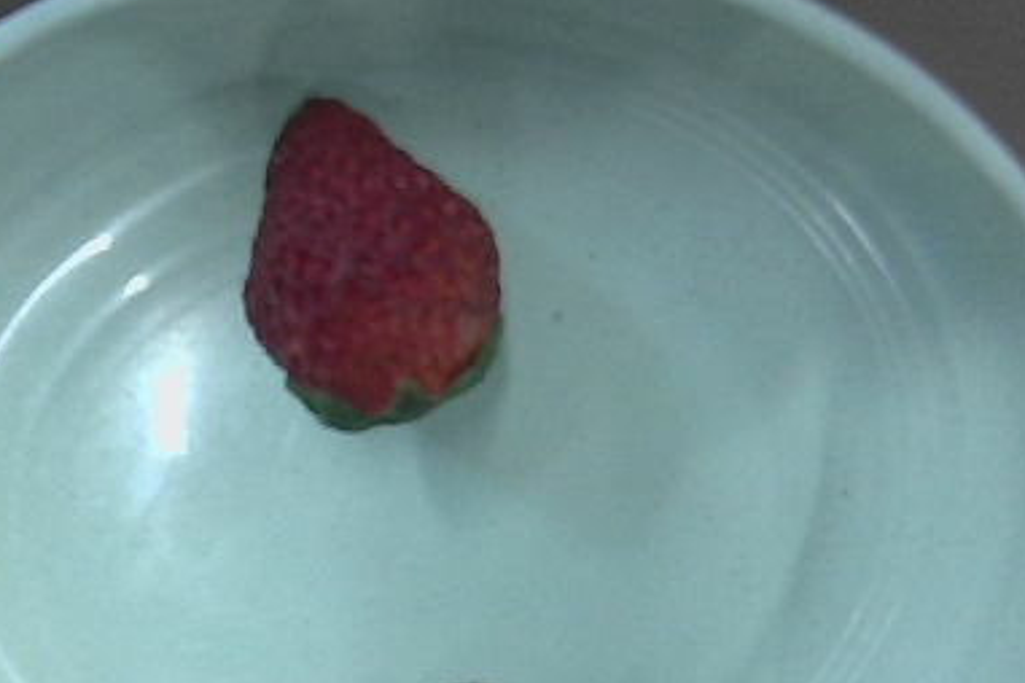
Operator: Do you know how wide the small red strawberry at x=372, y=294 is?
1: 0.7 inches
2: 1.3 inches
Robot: 2
